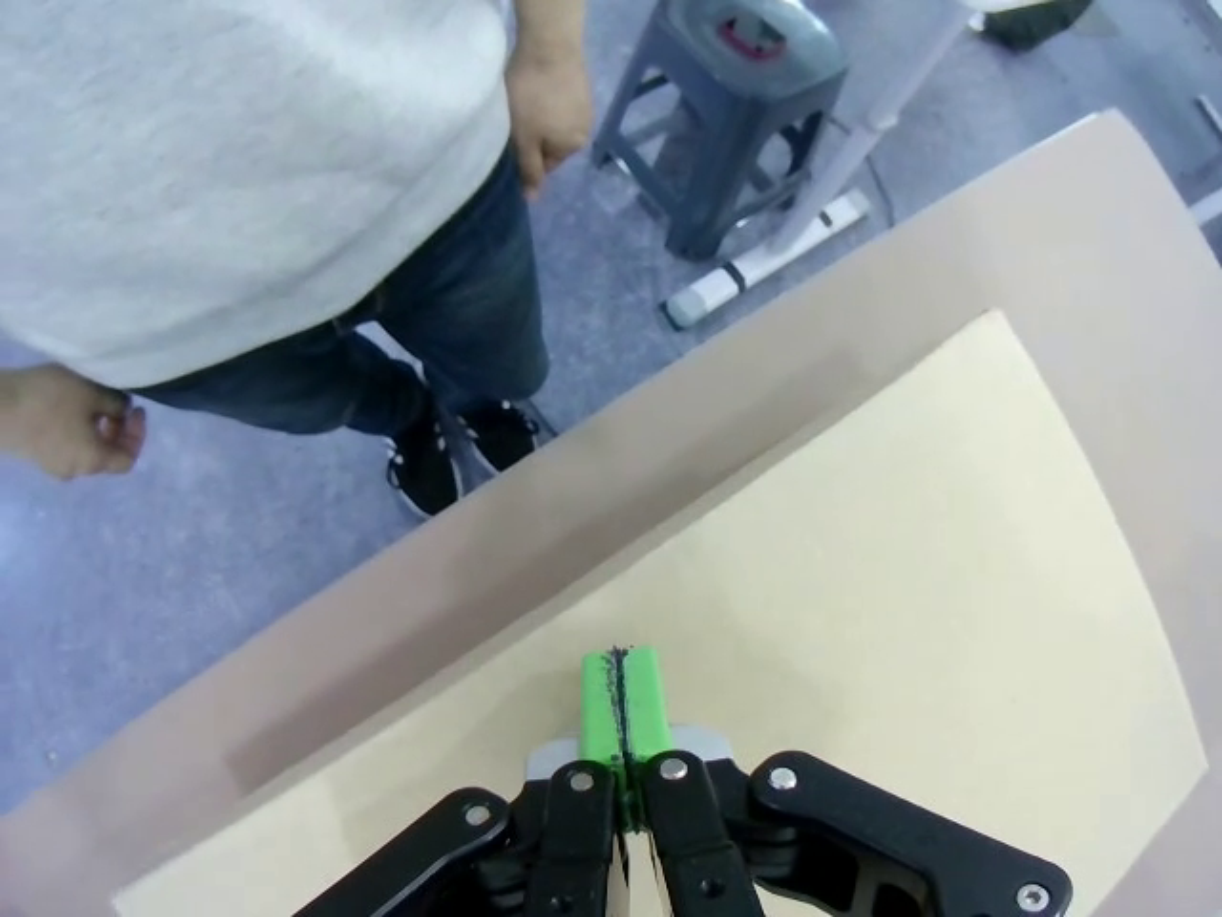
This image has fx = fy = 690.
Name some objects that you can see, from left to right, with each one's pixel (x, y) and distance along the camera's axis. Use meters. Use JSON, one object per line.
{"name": "black sneaker", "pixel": [422, 469], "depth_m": 1.078}
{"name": "black sneaker", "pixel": [501, 436], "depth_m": 1.089}
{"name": "gray plastic stool", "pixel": [747, 73], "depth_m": 0.895}
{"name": "beige paper sheet", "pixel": [936, 597], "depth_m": 0.178}

